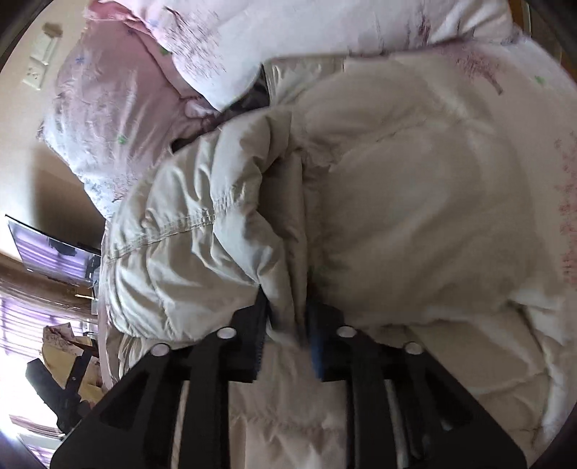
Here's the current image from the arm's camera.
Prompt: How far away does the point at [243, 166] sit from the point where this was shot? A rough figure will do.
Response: 10 centimeters.

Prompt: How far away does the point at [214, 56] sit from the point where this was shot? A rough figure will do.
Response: 20 centimeters.

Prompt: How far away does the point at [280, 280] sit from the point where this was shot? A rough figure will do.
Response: 10 centimeters.

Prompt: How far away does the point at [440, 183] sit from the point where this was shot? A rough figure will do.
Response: 8 centimeters.

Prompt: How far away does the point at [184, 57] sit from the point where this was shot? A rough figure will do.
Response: 21 centimeters.

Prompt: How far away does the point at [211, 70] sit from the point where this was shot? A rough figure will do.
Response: 22 centimeters.

